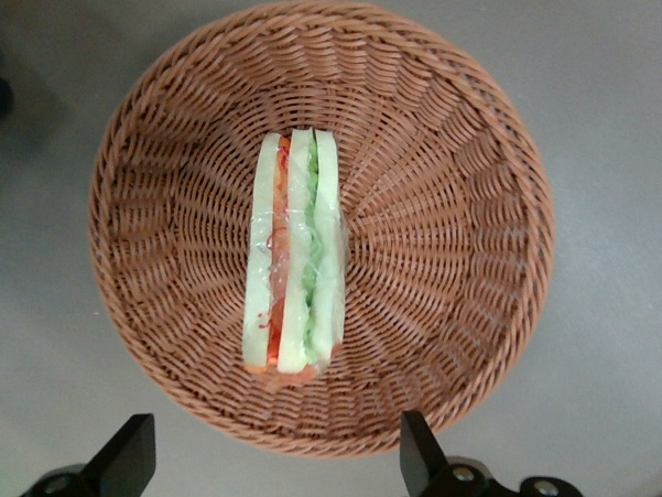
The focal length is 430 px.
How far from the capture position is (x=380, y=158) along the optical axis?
0.937 feet

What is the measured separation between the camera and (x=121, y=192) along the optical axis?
11.08 inches

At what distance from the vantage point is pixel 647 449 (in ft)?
1.079

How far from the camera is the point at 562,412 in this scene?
0.330 m

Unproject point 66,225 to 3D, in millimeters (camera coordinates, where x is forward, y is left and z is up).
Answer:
(343, 211, 18)

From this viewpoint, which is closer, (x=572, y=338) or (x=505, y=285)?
(x=505, y=285)

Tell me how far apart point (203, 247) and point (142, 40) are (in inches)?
5.92

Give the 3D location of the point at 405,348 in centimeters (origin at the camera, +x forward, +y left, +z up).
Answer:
(31.9, -5.6, -7.5)

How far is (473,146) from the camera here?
0.852ft

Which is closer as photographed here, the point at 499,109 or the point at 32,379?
the point at 499,109

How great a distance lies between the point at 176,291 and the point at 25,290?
145mm

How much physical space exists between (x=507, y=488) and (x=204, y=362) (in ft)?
0.861

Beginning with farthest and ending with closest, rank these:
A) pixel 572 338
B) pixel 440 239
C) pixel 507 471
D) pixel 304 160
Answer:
pixel 507 471 > pixel 572 338 > pixel 440 239 > pixel 304 160

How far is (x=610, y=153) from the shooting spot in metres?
0.280

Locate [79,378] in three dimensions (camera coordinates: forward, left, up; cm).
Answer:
(37.9, 22.2, -11.5)

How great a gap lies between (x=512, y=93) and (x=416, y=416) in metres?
0.231

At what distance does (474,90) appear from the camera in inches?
9.07

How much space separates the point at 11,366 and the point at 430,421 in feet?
1.202

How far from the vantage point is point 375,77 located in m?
0.263

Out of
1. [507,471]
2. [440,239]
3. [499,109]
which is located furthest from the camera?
[507,471]

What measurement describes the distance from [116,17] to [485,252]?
0.989ft

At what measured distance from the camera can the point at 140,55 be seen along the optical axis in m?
0.302

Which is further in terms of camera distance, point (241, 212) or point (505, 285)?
point (241, 212)
